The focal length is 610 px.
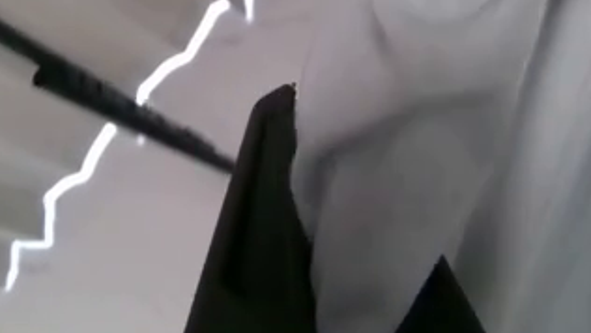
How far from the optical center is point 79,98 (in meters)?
0.590

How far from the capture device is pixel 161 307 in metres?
1.350

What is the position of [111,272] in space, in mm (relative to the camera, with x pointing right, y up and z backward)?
(-445, -254, -1444)

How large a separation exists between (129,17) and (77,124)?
303 mm

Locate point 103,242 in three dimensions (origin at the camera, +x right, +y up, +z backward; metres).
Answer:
(-0.477, -0.187, -1.482)

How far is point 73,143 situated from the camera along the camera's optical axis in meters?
1.511

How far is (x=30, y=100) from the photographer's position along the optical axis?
4.350ft

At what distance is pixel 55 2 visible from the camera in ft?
4.082

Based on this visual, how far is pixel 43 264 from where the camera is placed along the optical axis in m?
1.554

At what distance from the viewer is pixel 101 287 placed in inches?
57.00

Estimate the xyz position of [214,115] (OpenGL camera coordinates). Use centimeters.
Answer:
(-19.6, 12.4, -143.0)

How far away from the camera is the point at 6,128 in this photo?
136.4 centimetres

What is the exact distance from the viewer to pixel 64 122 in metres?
1.440
